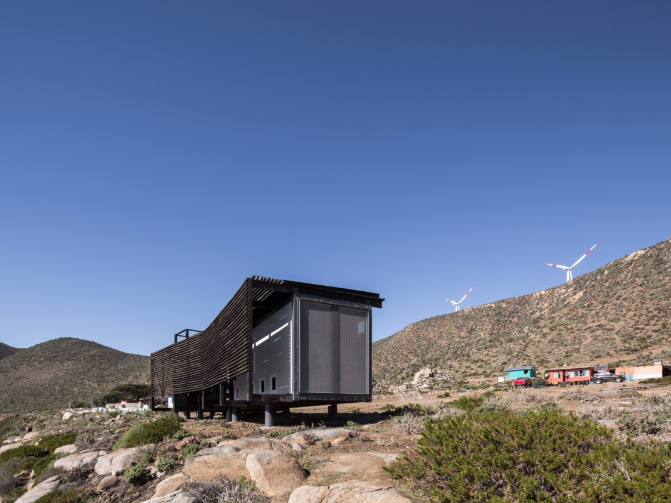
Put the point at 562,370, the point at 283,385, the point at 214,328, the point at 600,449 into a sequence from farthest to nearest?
the point at 562,370
the point at 214,328
the point at 283,385
the point at 600,449

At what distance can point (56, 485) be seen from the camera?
38.4 ft

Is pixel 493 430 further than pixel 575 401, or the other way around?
pixel 575 401

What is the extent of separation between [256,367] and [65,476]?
711cm

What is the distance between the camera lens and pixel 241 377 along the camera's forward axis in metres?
17.2

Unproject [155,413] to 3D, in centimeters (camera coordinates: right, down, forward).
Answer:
(-860, 777, 2308)

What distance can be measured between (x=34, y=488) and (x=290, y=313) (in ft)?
25.7

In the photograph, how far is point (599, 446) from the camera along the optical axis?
20.2 ft

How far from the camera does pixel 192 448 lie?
1101 cm

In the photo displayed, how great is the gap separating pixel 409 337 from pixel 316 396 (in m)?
67.0

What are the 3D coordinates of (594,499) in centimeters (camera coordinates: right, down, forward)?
(282, 271, 545)

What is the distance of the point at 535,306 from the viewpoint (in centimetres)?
6999

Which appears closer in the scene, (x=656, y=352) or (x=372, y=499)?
(x=372, y=499)

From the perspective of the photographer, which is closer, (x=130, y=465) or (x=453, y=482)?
(x=453, y=482)

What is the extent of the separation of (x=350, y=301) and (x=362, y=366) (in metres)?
2.07

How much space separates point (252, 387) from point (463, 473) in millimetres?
9172

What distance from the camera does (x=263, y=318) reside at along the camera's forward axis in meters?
17.5

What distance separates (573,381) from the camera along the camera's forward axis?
1473 inches

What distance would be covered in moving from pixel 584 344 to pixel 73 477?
50260 millimetres

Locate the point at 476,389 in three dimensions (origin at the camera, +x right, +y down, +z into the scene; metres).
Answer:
(10.80, 10.62, 38.08)

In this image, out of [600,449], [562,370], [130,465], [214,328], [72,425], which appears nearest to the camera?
[600,449]

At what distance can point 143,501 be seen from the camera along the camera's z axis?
29.0 feet

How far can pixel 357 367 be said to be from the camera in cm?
1521
